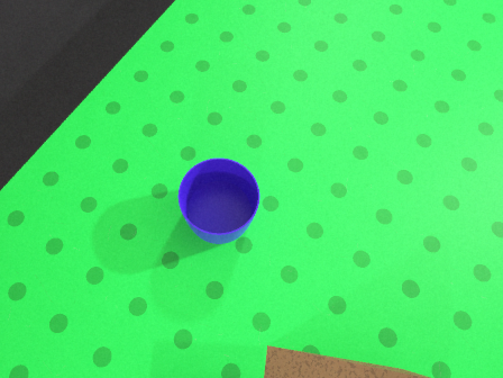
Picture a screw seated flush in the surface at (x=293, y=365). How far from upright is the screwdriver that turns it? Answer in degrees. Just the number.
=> 26
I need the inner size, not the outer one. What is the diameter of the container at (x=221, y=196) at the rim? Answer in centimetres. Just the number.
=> 7.0
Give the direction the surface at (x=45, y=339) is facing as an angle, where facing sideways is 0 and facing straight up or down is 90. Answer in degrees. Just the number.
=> 90
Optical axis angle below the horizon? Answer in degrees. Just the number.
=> 68
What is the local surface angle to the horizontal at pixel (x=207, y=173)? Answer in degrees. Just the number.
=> 87
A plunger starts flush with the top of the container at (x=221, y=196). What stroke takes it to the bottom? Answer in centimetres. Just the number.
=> 4.6
